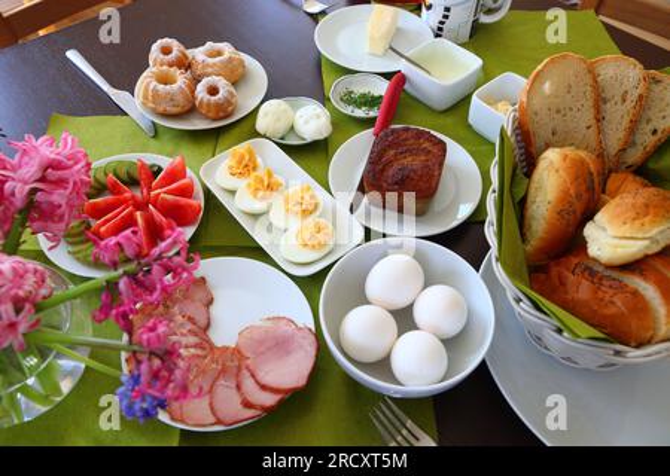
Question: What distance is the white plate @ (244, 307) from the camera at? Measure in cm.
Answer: 65.9 centimetres

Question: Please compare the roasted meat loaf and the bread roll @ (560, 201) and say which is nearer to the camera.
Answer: the bread roll

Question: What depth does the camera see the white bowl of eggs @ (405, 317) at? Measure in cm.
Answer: 63.9 centimetres

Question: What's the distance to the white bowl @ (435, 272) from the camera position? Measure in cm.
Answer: 64.0 centimetres

